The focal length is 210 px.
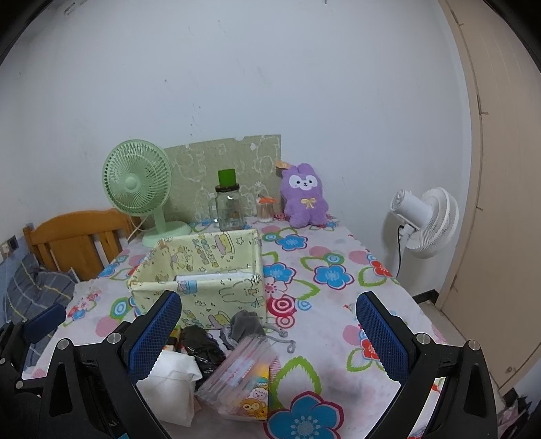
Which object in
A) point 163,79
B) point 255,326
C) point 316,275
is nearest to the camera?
point 255,326

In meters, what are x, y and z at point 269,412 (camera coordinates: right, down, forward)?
(0.000, 0.210, 0.158)

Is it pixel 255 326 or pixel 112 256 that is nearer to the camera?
pixel 255 326

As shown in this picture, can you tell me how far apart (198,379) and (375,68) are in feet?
3.373

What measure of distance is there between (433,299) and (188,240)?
1.544 m

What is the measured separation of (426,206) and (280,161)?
0.568 metres

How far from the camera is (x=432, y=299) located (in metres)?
1.073

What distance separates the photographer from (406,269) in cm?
97.2

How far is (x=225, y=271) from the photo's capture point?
405mm

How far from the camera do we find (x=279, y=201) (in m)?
0.763

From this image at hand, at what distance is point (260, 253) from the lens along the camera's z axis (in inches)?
12.36

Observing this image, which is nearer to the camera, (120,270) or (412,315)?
(412,315)

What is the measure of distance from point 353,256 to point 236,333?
331 mm

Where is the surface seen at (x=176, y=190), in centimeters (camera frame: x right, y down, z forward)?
(-33.9, -10.9, 70.8)

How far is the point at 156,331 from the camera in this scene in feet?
0.236

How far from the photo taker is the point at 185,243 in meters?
0.384

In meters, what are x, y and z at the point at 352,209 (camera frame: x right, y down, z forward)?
(0.326, -0.044, 0.802)

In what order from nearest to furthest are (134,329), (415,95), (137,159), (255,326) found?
(134,329) < (255,326) < (137,159) < (415,95)

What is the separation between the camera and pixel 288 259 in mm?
471

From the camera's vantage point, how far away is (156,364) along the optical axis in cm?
17.3

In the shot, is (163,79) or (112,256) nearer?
(163,79)

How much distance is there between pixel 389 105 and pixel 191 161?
0.799 m

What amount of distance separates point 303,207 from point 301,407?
0.524m
